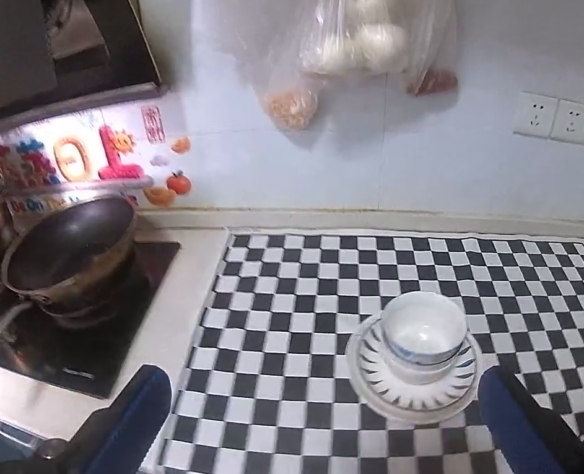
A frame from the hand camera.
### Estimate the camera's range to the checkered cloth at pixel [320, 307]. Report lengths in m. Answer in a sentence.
The checkered cloth at pixel [320, 307] has a depth from the camera of 0.593 m.

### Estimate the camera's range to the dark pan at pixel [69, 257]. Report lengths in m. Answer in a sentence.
The dark pan at pixel [69, 257] has a depth from the camera of 0.637 m.

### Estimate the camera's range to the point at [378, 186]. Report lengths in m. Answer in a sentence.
The point at [378, 186] has a depth from the camera of 0.693 m.

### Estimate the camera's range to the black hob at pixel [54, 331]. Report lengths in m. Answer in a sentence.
The black hob at pixel [54, 331] has a depth from the camera of 0.578 m.

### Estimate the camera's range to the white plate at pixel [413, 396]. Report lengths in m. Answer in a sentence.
The white plate at pixel [413, 396] has a depth from the camera of 0.426 m.

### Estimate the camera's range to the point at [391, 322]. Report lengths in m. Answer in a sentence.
The point at [391, 322] has a depth from the camera of 0.433 m.

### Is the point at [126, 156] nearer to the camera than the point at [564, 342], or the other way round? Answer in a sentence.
Between the point at [564, 342] and the point at [126, 156], the lens is nearest to the point at [564, 342].

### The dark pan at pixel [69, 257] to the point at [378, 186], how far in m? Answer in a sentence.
From the dark pan at pixel [69, 257] to the point at [378, 186] it is 0.602 m.

